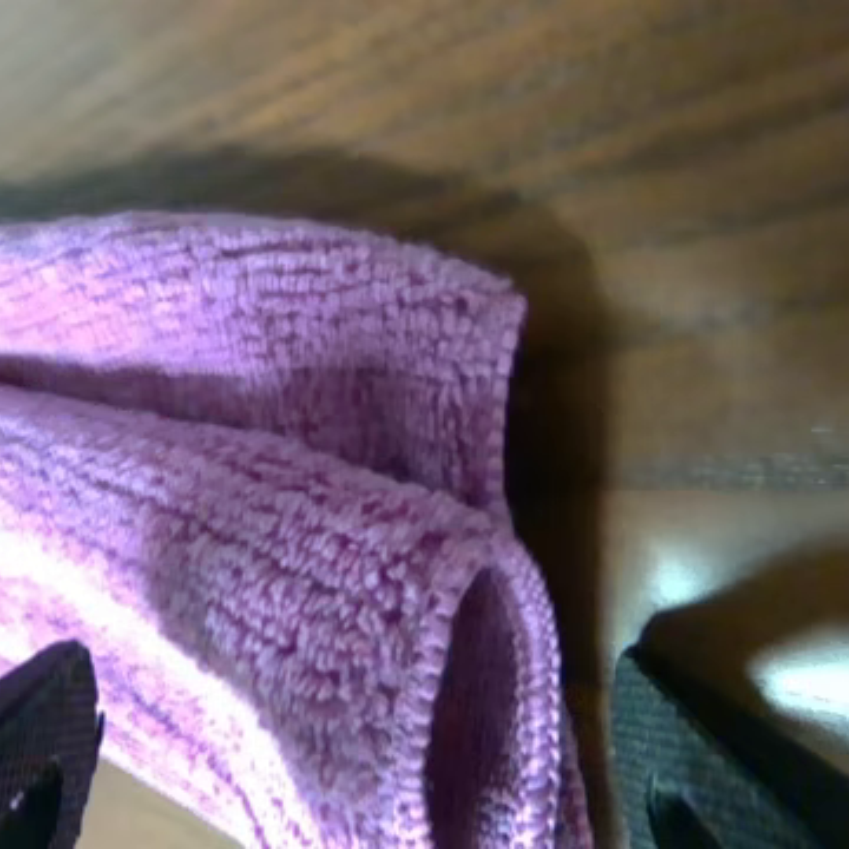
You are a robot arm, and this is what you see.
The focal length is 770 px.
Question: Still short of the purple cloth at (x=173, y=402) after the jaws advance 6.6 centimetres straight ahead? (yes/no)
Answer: no

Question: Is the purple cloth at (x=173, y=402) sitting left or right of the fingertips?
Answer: left

